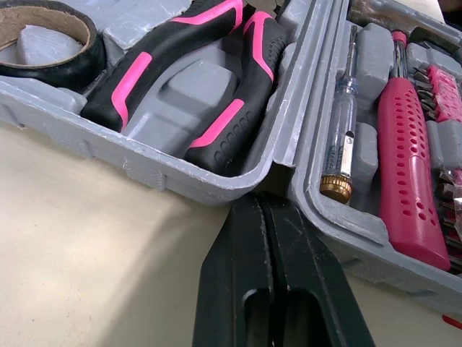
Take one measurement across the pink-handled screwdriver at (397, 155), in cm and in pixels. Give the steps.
True size ≈ 2.0 cm
Opposite edges: (378, 159), (428, 150)
Size in pixels = √((428 − 378)² + (159 − 150)²) = 51 px
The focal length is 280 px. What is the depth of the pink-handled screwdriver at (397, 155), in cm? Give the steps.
Depth = focal length × true size ÷ size in pixels = 280 × 2.0 ÷ 51 = 11.0 cm
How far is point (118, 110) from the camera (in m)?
0.083
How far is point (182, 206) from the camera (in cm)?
9.4
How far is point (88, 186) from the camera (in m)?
0.090
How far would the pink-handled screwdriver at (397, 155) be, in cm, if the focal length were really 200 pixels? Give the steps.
Depth = focal length × true size ÷ size in pixels = 200 × 2.0 ÷ 51 = 7.8 cm
